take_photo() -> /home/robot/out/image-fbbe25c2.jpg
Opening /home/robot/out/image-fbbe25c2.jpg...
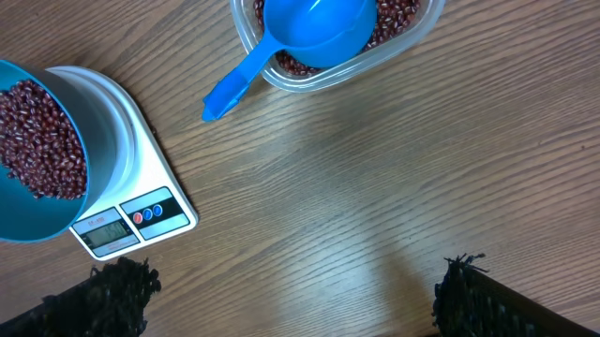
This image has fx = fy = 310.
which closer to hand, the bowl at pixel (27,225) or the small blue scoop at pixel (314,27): The small blue scoop.
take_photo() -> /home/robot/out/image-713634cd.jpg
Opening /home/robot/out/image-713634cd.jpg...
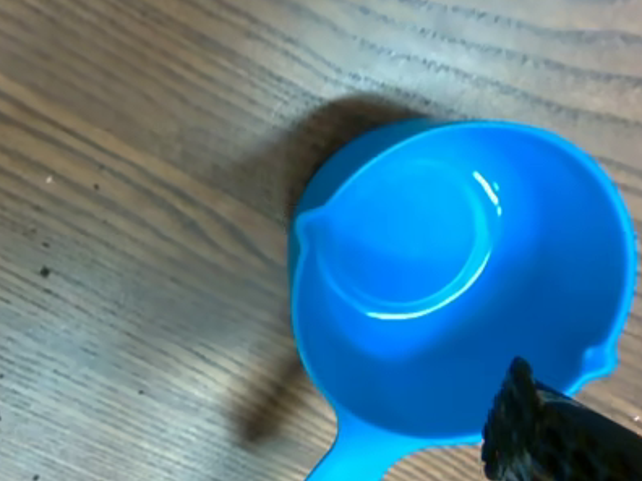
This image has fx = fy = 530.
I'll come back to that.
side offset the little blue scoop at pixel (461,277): 7.2 cm right.
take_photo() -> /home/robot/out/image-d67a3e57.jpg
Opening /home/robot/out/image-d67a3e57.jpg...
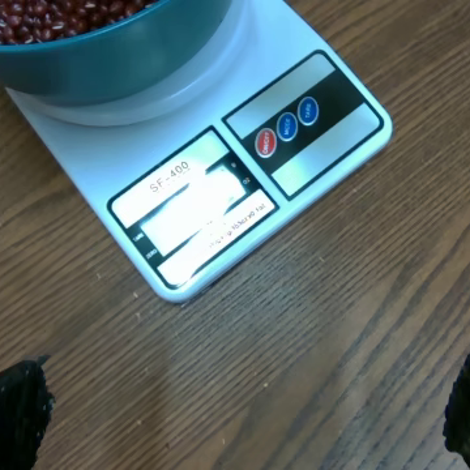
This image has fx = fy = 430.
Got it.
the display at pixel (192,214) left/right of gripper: Left.
